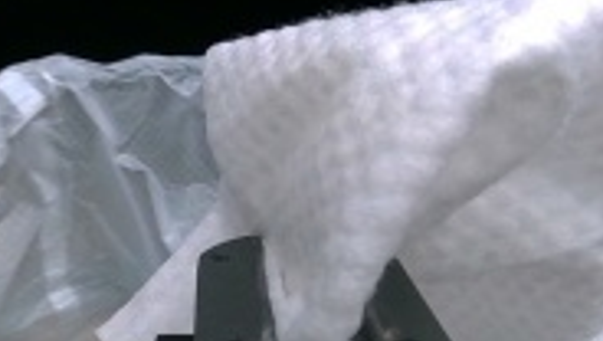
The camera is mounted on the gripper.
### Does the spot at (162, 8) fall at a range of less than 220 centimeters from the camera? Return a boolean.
true

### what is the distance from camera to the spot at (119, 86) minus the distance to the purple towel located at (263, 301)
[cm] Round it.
I don't see the purple towel anywhere in the frame.

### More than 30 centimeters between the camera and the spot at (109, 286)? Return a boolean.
false

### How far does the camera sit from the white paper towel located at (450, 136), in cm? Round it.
I'd estimate 8 centimeters.

